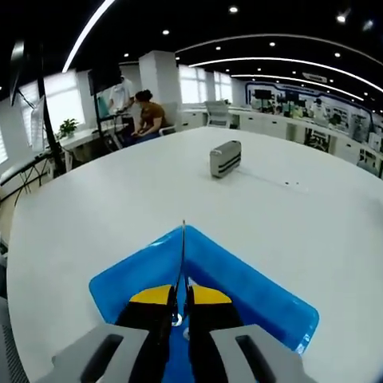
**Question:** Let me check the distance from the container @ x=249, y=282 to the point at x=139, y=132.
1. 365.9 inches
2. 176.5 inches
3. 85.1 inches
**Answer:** 3

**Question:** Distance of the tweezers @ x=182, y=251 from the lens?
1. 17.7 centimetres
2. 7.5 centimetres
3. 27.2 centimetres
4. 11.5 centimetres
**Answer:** 1

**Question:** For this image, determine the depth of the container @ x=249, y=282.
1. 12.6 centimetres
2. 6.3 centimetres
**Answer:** 1

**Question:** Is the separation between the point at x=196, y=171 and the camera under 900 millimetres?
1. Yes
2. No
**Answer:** 1

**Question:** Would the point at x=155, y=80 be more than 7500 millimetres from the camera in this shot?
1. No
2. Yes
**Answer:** 1

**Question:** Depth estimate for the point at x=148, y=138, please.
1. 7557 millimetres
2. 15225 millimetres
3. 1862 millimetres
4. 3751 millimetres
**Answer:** 3

